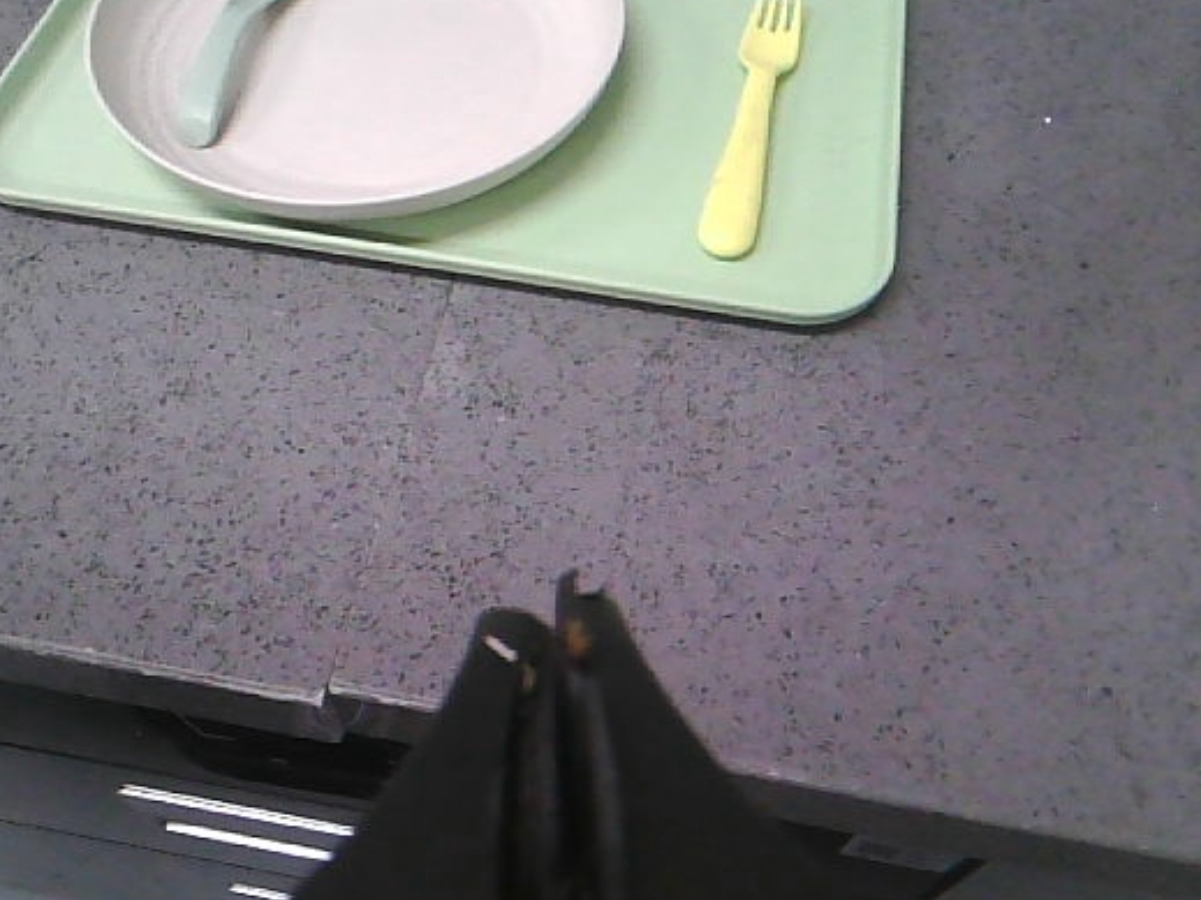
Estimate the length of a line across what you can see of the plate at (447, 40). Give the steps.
True span ≈ 22.2 cm
Edge pixels: (88, 70), (624, 10)
Apparent span = sqrt((624 - 88)^2 + (70 - 10)^2) = 539 px
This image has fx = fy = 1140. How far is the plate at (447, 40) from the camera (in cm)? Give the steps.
Distance from the camera = focal length * true span / apparent span = 1140 * 22.2 / 539 = 47.0 cm
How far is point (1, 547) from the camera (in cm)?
37.8
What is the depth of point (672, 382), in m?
0.410
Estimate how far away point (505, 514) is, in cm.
38.1
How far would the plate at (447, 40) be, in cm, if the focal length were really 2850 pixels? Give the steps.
Distance from the camera = focal length * true span / apparent span = 2850 * 22.2 / 539 = 117.4 cm
